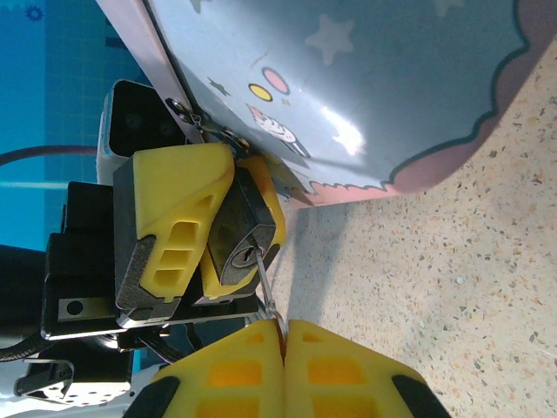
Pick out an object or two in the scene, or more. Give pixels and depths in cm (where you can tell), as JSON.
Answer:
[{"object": "thin key", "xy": [266, 283]}, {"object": "small dark padlock", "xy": [242, 239], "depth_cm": 10.7}]

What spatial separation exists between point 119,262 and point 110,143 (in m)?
0.080

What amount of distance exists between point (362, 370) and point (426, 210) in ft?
0.485

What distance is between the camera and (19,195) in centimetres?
65.4

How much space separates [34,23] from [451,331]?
855 millimetres

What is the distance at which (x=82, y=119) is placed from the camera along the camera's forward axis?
679mm

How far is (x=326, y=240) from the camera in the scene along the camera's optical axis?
13.05 inches

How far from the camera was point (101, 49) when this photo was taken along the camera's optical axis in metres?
0.686

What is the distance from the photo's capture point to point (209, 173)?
4.28 inches

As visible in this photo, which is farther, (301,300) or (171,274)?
(301,300)

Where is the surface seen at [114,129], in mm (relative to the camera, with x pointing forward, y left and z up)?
(175, 85, 43)

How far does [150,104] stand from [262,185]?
0.106 meters

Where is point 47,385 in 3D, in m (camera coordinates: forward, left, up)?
(0.225, 0.155, -0.115)

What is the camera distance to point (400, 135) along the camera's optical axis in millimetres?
51

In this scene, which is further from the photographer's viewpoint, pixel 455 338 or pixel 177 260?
pixel 455 338

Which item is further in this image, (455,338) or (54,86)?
(54,86)

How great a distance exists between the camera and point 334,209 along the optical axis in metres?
0.315

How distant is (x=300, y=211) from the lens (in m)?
0.411
